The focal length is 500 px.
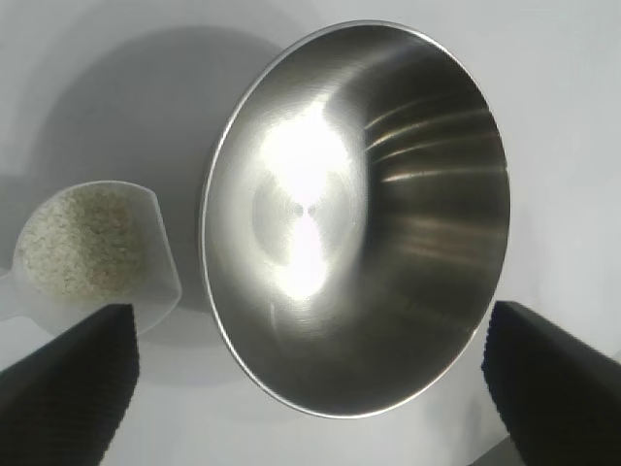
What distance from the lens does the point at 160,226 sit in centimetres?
29.4

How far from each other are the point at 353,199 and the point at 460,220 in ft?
0.246

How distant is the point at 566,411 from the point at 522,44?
0.437m

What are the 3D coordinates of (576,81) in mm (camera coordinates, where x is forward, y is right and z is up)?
(497, 256, 137)

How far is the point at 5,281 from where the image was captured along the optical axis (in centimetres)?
26.1

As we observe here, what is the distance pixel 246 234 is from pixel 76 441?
232 mm

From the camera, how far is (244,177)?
0.318 metres

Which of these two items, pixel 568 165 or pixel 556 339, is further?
pixel 568 165

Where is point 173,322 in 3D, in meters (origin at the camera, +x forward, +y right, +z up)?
(0.321, -0.091, -0.065)

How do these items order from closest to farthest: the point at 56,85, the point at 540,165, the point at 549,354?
1. the point at 549,354
2. the point at 56,85
3. the point at 540,165

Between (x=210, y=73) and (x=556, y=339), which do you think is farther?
(x=210, y=73)

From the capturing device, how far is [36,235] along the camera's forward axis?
266 millimetres

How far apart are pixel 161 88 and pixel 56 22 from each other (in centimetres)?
6.3

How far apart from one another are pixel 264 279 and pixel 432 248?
11.3cm

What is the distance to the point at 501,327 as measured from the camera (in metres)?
0.116

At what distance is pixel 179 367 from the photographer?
12.80 inches

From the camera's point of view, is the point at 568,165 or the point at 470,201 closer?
the point at 470,201

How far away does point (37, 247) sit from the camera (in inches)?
10.56

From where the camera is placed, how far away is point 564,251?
50.5 centimetres

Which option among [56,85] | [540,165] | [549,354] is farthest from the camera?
[540,165]

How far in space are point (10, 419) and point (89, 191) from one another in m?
0.227

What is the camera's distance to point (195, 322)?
32.9cm

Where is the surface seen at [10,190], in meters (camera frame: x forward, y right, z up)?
(0.266, -0.161, 0.015)
